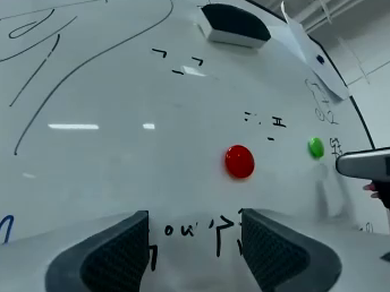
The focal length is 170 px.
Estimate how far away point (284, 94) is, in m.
0.240
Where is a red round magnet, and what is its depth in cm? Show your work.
Position in the image: (241, 161)
Opposite edges: (239, 145), (239, 179)
Apparent size = 179 - 145 = 34 px
Physical size ≈ 3.0 cm
Distance = focal length · physical size / apparent size = 170 · 3.0 / 34 = 15.0 cm
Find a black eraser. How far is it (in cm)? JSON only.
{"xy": [232, 24], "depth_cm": 21.5}
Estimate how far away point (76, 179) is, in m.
0.098
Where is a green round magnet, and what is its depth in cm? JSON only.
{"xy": [315, 145], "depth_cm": 20.4}
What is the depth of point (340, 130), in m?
0.279
